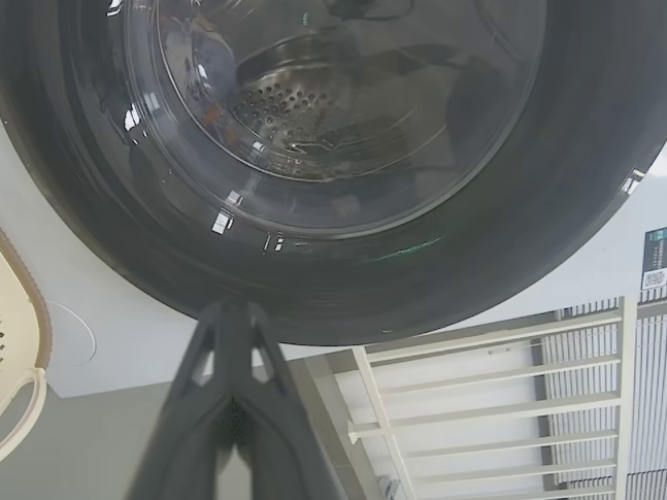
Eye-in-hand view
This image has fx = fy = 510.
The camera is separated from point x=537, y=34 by 334 millimeters.
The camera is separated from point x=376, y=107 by 377 millimeters.
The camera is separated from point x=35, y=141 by 326 millimeters.
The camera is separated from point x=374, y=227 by 408 millimeters.
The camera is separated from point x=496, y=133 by 371 millimeters.
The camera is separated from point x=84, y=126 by 328 millimeters.
